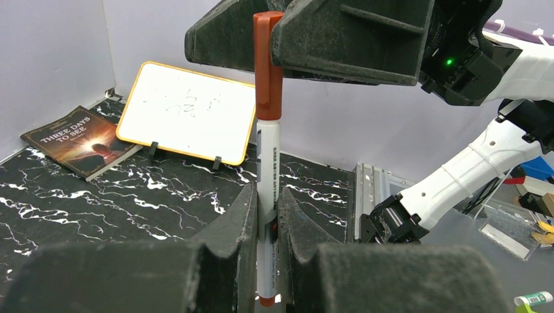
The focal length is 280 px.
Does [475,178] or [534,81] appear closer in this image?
[534,81]

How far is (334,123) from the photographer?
28.63 inches

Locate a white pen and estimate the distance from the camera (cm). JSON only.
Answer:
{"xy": [268, 163], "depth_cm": 12.1}

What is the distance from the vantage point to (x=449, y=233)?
2.143 ft

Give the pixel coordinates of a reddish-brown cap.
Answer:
[268, 66]

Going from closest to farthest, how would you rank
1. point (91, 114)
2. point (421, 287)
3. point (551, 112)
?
point (421, 287)
point (551, 112)
point (91, 114)

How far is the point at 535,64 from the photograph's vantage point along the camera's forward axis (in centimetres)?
27.1

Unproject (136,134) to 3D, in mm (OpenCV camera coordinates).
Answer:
(-308, -58, 642)

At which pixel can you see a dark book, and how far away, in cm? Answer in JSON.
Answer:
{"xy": [82, 140], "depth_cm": 63.2}

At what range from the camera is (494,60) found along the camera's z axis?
23.7 centimetres

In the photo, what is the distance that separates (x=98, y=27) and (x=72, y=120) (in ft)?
0.821

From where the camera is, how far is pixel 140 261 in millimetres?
33

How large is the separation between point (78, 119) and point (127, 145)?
0.502 feet

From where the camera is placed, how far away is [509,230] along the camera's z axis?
0.691 meters

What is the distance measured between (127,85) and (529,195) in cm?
250.4

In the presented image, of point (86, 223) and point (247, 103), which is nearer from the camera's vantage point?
point (86, 223)

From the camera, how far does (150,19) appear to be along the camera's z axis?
2.263 ft

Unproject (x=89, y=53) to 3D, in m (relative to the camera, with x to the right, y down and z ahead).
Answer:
(-0.466, -0.272, 0.715)

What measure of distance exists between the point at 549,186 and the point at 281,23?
2.653m

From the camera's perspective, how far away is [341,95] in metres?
0.678
